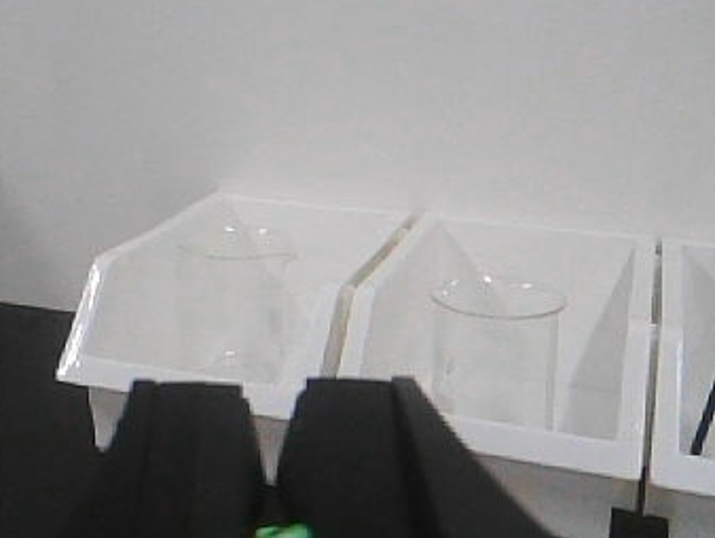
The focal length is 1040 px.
Prompt: How far away from the viewer does the spot at (94, 123) sit?
(1) 45 cm
(2) 80 cm
Response: 2

Prompt: is the spot at (574, 185) nearer to camera compared to the spot at (62, 246)
(1) Yes
(2) No
Response: 1

Prompt: Looking at this photo, is the spot at (362, 418) farther from the camera than the spot at (565, 270)?
(1) No
(2) Yes
Response: 1

Prompt: Out of the spot at (436, 447) and the spot at (692, 204), which one is the farther away?
(1) the spot at (436, 447)
(2) the spot at (692, 204)
Response: 2

Prompt: Q: distance between the spot at (362, 418) and the spot at (62, 246)?
(1) 172 cm
(2) 115 cm
(3) 77 cm
(4) 52 cm
Response: 3

Prompt: how far apart the spot at (436, 447) and the spot at (565, 270)
(1) 63 cm
(2) 428 cm
(3) 226 cm
(4) 119 cm
Response: 1

